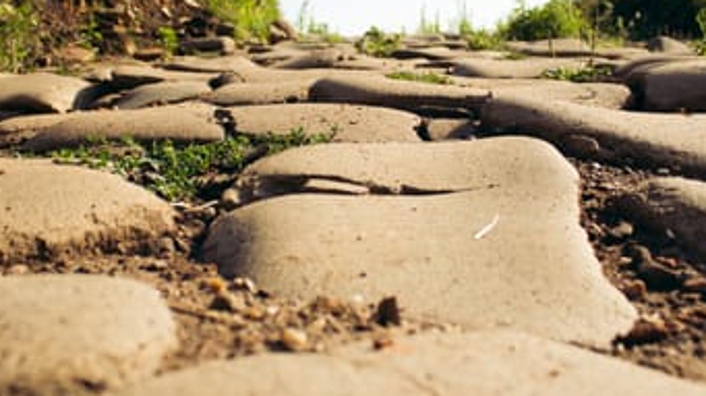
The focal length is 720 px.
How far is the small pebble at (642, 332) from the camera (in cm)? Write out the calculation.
Edges: (618, 338), (672, 331)
Physical span ≈ 8.4 cm
Span in the image = √((672 - 618)² + (338 - 331)²) = 54 px
Distance from the camera = focal length · physical span / span in the image = 720 · 8.4 / 54 = 112.0 cm
